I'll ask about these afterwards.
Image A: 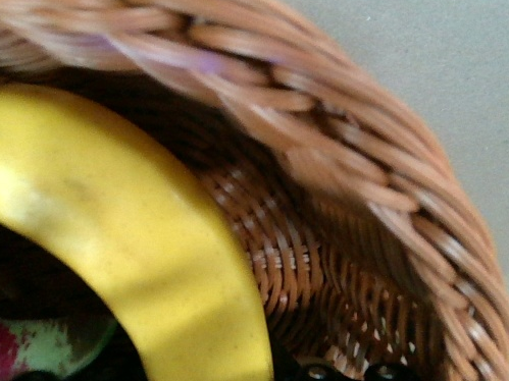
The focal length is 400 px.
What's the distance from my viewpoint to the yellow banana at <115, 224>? 8.7 centimetres
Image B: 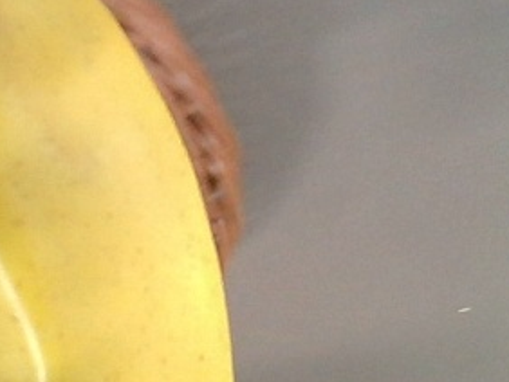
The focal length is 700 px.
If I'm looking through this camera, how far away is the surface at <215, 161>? 22.5 centimetres
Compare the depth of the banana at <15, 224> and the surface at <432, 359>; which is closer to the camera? the banana at <15, 224>
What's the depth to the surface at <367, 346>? 40.8 centimetres
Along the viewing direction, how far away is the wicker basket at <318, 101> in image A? 6.4 centimetres
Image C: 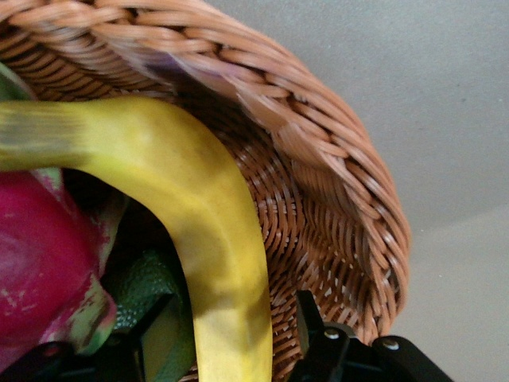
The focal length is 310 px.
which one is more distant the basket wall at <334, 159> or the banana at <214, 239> the banana
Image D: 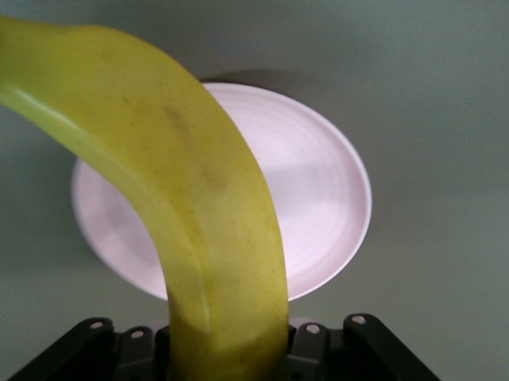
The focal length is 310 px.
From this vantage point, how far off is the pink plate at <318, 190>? 21.3 centimetres
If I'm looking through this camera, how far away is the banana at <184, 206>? 8.7 centimetres
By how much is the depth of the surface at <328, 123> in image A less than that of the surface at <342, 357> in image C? 3.3 centimetres
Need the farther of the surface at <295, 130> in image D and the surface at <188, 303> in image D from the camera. the surface at <295, 130> in image D
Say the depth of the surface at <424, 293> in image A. 8.5 centimetres
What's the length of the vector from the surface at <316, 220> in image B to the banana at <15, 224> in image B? 26.7 centimetres
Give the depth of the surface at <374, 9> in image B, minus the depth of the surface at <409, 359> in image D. 18.0 centimetres
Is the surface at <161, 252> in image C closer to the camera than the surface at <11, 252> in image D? yes
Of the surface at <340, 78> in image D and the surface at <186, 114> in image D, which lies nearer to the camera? the surface at <186, 114> in image D
